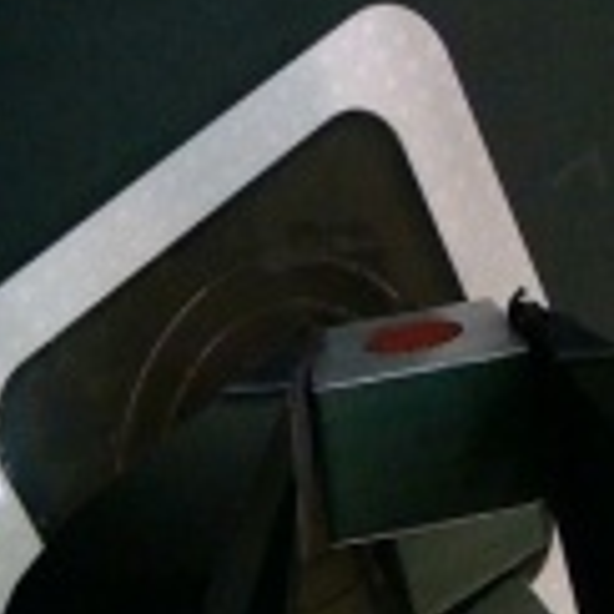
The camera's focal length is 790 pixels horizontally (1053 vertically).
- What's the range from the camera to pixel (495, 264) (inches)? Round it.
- It's about 9 in away.
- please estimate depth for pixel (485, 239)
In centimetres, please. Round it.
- I'd estimate 22 cm.
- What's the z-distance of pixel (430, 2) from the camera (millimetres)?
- It's roughly 218 mm from the lens.
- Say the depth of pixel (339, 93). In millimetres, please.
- Estimated at 211 mm.
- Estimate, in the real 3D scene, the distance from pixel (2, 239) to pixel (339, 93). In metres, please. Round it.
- roughly 0.09 m
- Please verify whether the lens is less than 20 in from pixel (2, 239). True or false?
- True.
